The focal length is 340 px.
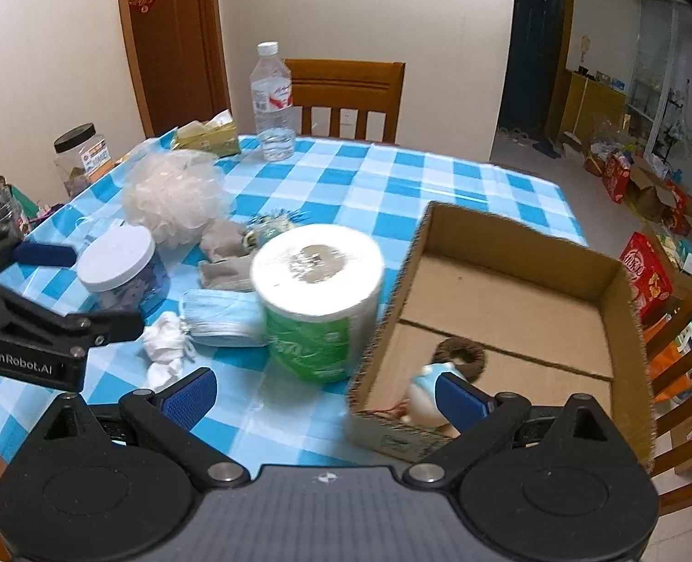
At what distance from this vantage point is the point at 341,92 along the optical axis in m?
0.887

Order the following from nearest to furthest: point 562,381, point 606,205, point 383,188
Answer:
point 562,381 → point 383,188 → point 606,205

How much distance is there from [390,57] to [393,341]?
6.585 feet

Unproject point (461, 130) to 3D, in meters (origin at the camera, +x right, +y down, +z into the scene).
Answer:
(0.749, -0.968, 1.950)

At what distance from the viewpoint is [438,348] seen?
298mm

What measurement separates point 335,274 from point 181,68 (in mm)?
2365

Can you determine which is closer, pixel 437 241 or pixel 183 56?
pixel 437 241

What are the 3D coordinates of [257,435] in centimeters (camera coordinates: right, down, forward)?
(-7.3, 12.9, 25.7)

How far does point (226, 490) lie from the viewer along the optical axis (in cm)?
4.9

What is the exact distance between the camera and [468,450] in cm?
6.3

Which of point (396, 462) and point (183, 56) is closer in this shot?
point (396, 462)

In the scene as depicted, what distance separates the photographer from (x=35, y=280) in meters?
0.376

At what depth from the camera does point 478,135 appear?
6.367 feet

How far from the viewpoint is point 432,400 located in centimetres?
22.9

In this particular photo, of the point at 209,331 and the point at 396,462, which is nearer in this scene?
the point at 396,462

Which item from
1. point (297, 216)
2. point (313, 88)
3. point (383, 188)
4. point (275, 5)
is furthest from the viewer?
point (275, 5)

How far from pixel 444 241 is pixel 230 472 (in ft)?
1.218

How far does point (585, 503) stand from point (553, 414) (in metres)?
0.047

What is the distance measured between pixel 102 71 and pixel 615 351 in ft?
6.015

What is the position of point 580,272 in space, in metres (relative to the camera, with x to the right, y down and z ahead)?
(0.282, -0.013, 0.339)

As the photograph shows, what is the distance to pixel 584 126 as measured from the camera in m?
2.676

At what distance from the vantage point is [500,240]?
14.20 inches

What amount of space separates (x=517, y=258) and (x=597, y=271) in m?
0.109
